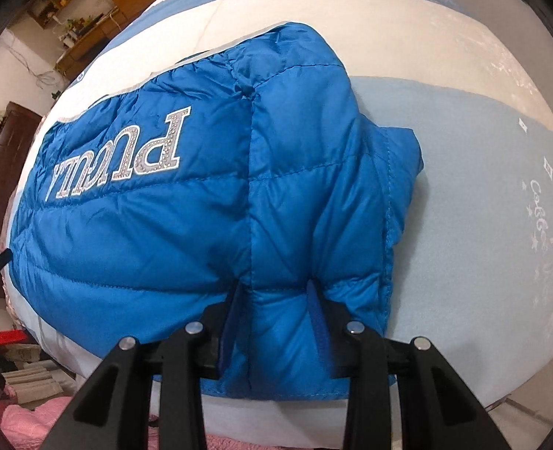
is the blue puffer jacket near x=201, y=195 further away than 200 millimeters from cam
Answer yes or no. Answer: No.
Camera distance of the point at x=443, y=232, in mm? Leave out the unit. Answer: 149
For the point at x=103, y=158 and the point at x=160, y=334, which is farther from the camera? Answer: point at x=103, y=158
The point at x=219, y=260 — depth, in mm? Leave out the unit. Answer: 129
